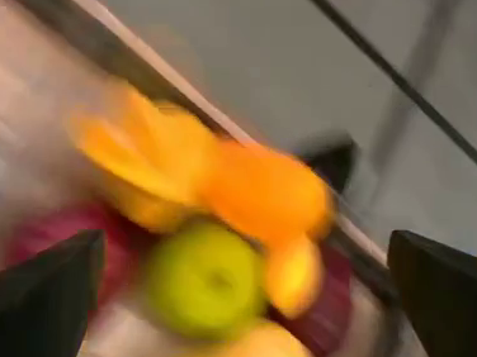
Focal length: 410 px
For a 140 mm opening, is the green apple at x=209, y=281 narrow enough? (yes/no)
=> Yes
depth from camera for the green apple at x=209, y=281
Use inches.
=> 9.4 in or so.
